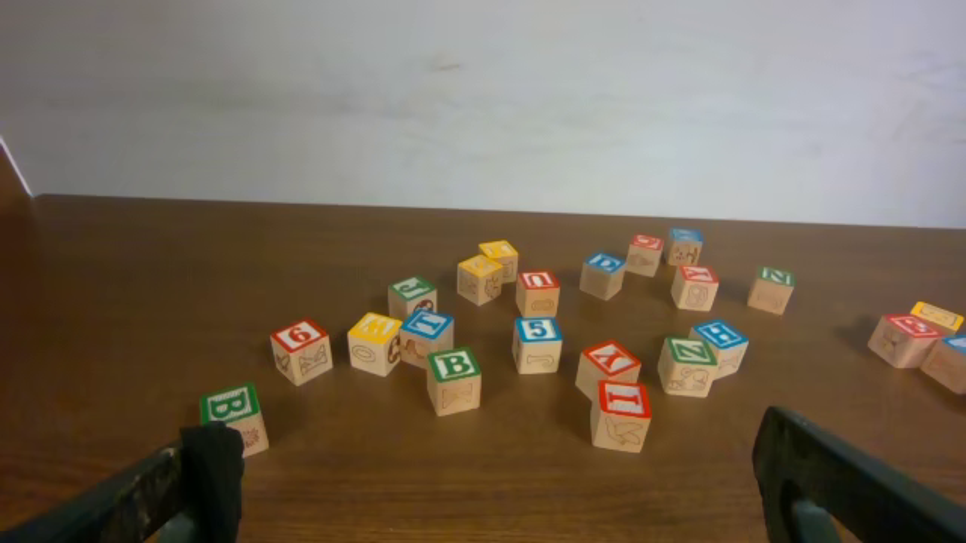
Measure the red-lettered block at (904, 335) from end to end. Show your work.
Physical size ≈ 4.2 cm
Edges: (886, 361), (917, 318)
Size in pixels = √((917 - 886)² + (361 - 318)²) = 53 px
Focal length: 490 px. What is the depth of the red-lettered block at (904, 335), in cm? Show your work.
Depth = focal length · physical size / size in pixels = 490 · 4.2 / 53 = 38.8 cm
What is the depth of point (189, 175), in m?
0.611
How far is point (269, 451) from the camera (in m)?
0.298
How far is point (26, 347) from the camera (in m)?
0.370
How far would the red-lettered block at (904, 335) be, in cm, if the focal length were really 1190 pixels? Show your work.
Depth = focal length · physical size / size in pixels = 1190 · 4.2 / 53 = 94.3 cm
